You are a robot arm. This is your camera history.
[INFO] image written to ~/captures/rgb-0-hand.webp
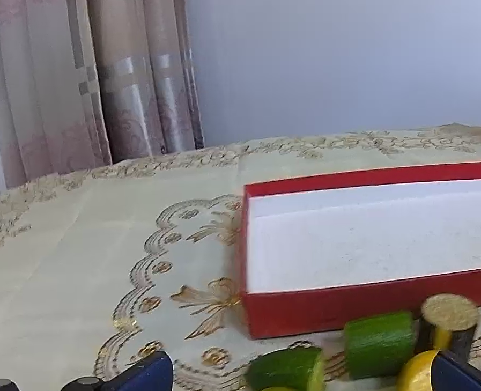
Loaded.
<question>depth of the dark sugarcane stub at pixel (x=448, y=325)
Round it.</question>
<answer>Approx. 18 cm.</answer>
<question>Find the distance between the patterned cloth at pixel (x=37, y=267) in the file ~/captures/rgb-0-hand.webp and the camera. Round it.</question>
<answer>Approx. 37 cm.</answer>
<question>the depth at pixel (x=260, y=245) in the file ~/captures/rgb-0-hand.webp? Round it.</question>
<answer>Approx. 34 cm.</answer>
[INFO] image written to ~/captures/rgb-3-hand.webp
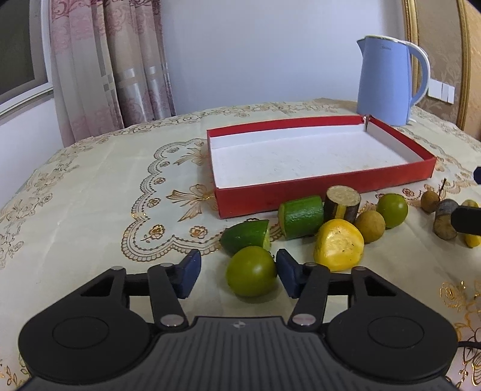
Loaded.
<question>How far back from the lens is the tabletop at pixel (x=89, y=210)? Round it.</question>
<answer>Approx. 26 cm.</answer>
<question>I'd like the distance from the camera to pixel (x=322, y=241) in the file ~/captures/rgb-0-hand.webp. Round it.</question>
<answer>Approx. 33 cm.</answer>
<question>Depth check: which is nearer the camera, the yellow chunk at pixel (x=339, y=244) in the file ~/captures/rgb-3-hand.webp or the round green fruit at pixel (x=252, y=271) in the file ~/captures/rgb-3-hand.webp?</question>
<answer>The round green fruit.</answer>
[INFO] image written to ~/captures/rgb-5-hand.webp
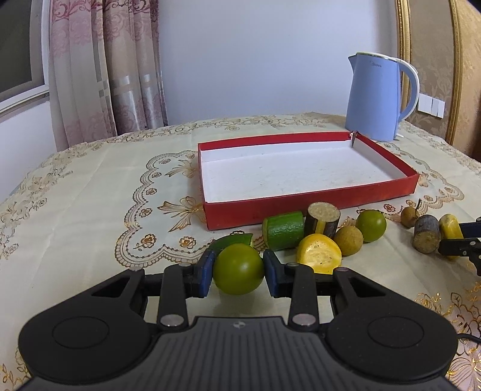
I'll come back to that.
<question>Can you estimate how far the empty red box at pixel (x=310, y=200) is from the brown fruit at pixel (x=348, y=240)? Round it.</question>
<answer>Approx. 6 cm.</answer>
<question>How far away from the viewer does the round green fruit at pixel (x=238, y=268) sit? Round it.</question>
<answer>Approx. 13 cm.</answer>
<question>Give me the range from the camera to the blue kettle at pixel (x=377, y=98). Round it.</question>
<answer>Approx. 44 cm.</answer>
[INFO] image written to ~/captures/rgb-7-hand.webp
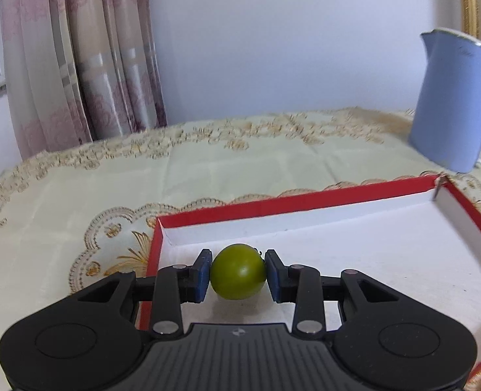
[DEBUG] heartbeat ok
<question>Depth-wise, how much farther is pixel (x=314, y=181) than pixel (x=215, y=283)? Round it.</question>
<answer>Approx. 15 cm.</answer>
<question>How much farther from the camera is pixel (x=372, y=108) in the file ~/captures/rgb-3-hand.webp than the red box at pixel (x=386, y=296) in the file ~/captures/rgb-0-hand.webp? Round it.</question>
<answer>24 cm.</answer>
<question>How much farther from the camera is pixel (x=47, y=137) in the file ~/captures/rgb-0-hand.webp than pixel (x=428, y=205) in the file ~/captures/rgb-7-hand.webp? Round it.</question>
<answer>60 cm.</answer>
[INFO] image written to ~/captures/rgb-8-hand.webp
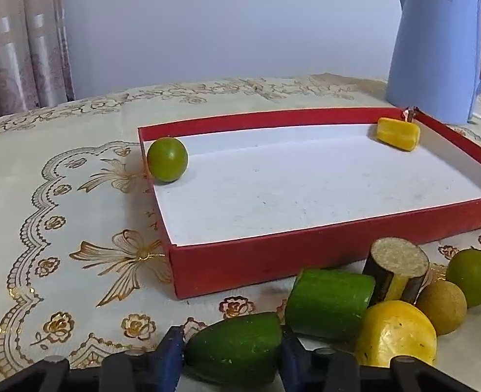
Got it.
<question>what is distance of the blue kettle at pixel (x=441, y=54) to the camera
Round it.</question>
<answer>Approx. 47 cm.</answer>
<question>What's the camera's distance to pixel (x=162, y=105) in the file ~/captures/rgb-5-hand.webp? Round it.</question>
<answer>Approx. 121 cm.</answer>
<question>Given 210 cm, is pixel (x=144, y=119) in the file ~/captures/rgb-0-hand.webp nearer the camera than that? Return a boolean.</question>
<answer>True</answer>
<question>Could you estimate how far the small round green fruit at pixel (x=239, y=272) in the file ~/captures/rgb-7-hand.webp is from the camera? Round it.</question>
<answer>Approx. 13 cm.</answer>
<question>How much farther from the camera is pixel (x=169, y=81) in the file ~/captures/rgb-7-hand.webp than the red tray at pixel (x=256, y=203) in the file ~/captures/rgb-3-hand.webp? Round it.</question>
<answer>82 cm.</answer>
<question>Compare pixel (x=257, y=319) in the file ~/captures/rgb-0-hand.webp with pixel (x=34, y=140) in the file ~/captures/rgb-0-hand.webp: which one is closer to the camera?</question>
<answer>Pixel (x=257, y=319) in the file ~/captures/rgb-0-hand.webp.</answer>
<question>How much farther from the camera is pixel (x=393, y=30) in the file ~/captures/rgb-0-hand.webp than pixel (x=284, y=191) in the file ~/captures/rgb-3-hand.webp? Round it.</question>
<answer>88 cm.</answer>
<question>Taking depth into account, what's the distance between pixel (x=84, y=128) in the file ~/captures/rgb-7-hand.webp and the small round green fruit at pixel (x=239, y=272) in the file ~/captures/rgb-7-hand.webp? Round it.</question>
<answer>Approx. 73 cm.</answer>
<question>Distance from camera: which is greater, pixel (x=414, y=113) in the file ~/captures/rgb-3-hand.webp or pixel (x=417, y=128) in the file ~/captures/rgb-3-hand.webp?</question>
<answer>Pixel (x=414, y=113) in the file ~/captures/rgb-3-hand.webp.</answer>
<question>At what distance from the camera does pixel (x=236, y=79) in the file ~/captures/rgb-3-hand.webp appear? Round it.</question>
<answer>Approx. 111 cm.</answer>
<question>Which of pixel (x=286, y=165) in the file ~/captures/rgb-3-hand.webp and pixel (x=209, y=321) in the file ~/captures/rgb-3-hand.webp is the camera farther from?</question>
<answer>Pixel (x=286, y=165) in the file ~/captures/rgb-3-hand.webp.</answer>
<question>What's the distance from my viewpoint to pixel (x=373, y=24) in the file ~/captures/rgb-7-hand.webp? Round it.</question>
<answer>Approx. 73 cm.</answer>
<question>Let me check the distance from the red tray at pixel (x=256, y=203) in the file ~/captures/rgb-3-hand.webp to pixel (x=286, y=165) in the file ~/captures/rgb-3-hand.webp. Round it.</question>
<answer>Approx. 11 cm.</answer>
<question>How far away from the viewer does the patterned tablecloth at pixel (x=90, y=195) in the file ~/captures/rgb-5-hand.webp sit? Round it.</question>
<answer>Approx. 31 cm.</answer>
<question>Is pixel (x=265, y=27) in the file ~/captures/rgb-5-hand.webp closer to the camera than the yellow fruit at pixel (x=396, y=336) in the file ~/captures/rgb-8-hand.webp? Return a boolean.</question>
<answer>False</answer>
